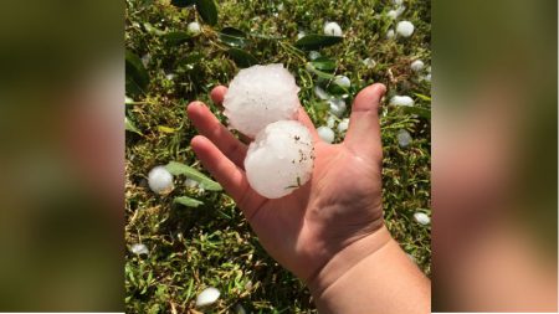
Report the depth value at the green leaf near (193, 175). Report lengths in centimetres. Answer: Approx. 58.3 cm
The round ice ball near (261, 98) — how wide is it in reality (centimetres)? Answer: Approx. 5.3 cm
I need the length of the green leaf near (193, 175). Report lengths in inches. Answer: Approx. 1.8 in
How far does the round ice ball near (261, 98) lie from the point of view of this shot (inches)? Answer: Approx. 20.6 in
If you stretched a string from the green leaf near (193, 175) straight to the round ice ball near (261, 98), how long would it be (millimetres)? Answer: Approx. 96 mm
